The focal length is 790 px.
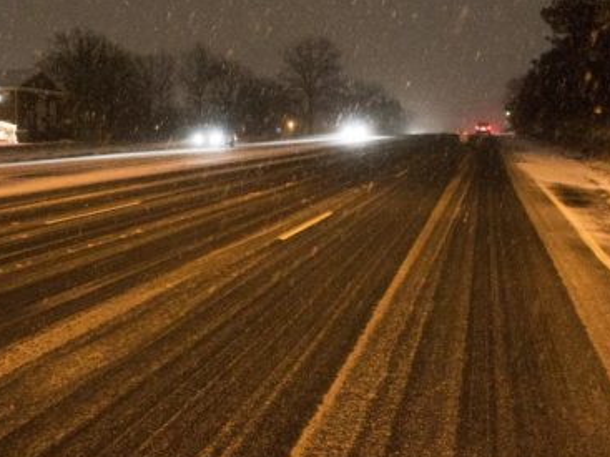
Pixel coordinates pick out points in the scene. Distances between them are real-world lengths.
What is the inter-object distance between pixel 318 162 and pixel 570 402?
99.4 feet

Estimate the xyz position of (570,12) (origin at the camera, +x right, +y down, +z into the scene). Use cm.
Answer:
(2037, -1654, 6033)

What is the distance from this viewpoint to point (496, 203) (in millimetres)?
17201

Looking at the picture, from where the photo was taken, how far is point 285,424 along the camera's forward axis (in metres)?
4.50

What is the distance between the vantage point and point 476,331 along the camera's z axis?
6.56 meters

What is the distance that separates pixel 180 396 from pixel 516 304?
3.86 m

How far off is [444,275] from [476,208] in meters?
7.48

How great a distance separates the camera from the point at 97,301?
7488 millimetres

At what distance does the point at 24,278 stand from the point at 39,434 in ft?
15.1

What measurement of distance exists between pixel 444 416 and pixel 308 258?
551cm

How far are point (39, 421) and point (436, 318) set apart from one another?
3.69 metres

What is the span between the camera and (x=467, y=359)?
577cm

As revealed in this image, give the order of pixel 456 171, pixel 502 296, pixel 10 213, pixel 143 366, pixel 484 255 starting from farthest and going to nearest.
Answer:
1. pixel 456 171
2. pixel 10 213
3. pixel 484 255
4. pixel 502 296
5. pixel 143 366

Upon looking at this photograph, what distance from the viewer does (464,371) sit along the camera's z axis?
5.50m

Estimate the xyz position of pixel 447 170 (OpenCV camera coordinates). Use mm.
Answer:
(5244, -2130, 28845)

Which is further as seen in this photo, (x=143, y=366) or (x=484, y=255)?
(x=484, y=255)

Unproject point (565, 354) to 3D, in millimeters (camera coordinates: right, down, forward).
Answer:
(1979, 958, 5918)

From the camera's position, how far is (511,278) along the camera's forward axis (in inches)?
348

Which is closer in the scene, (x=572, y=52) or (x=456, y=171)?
(x=456, y=171)

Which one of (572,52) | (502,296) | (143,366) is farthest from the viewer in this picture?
(572,52)

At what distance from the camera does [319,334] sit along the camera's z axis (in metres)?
6.41

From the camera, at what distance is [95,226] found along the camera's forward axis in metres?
13.0

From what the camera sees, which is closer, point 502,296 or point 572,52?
point 502,296
